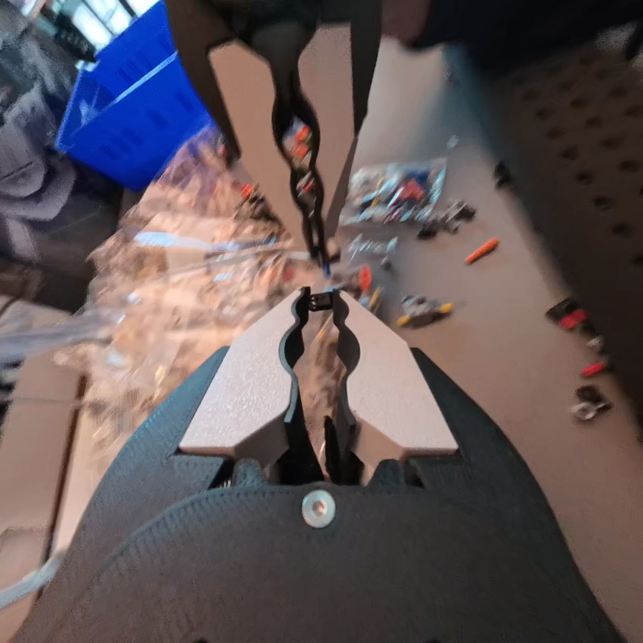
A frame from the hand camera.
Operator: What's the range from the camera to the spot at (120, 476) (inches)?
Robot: Approx. 2.3 inches
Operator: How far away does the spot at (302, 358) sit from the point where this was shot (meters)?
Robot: Approx. 0.229 meters
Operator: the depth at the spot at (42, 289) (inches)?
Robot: Approx. 14.2 inches
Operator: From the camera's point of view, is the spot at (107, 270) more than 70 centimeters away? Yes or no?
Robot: No
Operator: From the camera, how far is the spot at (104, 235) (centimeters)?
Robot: Approx. 42.4 centimeters
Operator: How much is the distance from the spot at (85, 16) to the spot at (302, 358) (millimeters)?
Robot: Approx. 4150 millimeters
